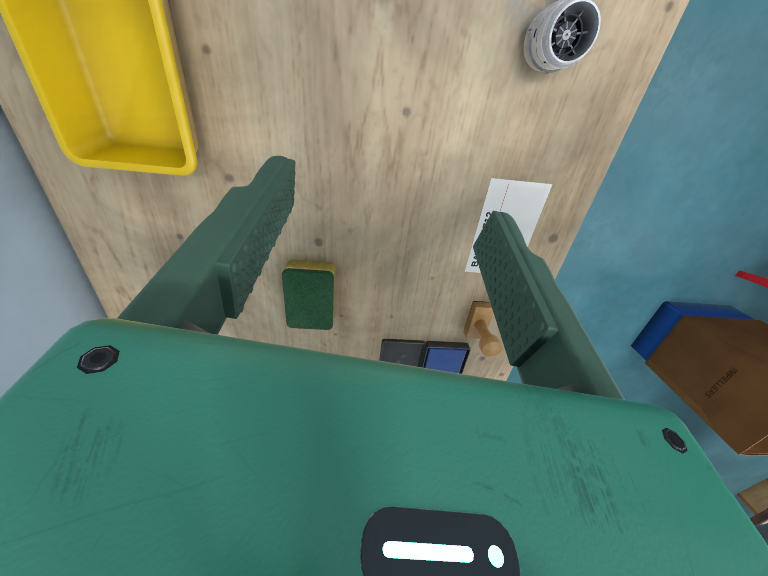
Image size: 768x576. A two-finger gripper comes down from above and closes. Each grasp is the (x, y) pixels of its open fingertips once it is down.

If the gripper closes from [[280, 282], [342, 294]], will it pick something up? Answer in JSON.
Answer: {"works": true}

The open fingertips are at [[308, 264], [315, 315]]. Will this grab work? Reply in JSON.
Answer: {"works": false, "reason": "too_narrow"}

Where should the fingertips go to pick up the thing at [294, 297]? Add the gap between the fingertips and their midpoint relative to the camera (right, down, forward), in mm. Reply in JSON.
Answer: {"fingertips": [[280, 289], [342, 293]], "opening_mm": 86, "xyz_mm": [-101, 5, 418]}

